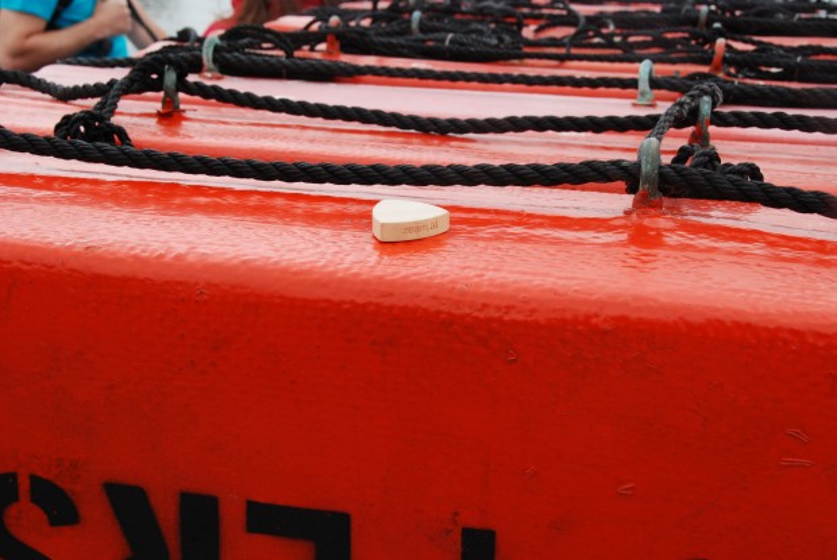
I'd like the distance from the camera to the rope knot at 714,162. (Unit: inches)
45.5 in
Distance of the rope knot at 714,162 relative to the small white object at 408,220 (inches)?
11.9 in
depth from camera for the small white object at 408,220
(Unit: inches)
41.0 in
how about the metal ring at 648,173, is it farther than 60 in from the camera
Nope
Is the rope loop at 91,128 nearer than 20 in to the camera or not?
Nope
